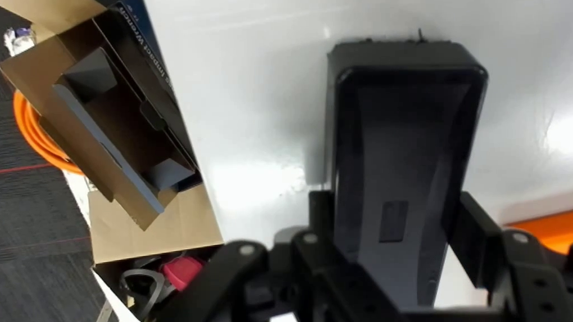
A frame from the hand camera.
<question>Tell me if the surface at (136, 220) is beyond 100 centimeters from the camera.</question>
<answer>No</answer>
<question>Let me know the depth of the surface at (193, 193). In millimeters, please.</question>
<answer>920 millimeters.</answer>
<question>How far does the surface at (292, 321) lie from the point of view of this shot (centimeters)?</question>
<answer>It's about 22 centimeters away.</answer>
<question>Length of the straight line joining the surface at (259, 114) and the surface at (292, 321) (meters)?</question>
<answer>Roughly 0.12 meters.</answer>
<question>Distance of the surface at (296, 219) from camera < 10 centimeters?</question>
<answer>No</answer>
